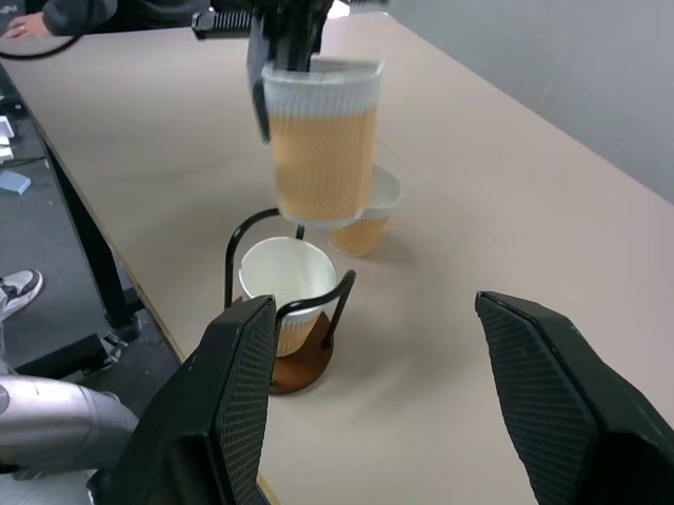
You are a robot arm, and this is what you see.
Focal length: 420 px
Length of the straight line joining the holder @ <304, 366> and the surface at <563, 318>? Tell me briefly. -> The estimated distance from the surface at <563, 318> to the holder @ <304, 366> is 0.288m.
distance from camera to the surface at <536, 255>? Tell me briefly. -> Seen from the camera, the surface at <536, 255> lies at a depth of 0.538m.
i need the depth for the holder @ <304, 366>
Tell me briefly. -> The z-distance from the camera to the holder @ <304, 366> is 0.348m.
